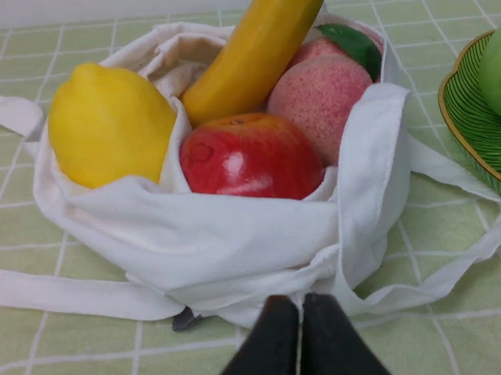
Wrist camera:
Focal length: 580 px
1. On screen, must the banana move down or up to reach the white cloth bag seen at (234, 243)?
Down
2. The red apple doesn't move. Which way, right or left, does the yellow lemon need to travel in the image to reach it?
Right
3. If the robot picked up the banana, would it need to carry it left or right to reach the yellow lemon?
Left
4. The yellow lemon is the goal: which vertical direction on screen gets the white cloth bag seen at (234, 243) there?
Up
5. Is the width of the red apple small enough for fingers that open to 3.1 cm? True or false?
False
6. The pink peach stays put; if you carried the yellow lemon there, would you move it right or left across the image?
Right
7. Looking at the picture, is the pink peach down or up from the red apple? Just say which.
Up
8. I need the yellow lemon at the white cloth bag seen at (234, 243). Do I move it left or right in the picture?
Right
